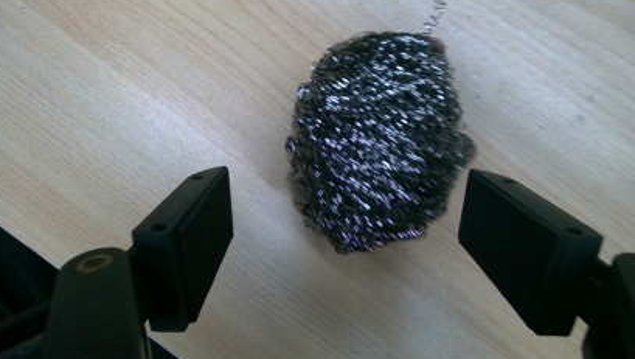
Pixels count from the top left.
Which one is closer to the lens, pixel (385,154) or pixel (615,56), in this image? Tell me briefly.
Pixel (385,154) is closest.
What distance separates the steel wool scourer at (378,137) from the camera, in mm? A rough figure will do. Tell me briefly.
I'd say 88 millimetres.
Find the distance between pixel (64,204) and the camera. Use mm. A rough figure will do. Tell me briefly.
149 millimetres or so.
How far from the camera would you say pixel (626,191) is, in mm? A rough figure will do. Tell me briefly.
Maybe 126 millimetres.
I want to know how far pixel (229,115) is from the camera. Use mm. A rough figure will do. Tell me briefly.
Around 137 millimetres.
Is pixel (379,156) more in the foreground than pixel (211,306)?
yes
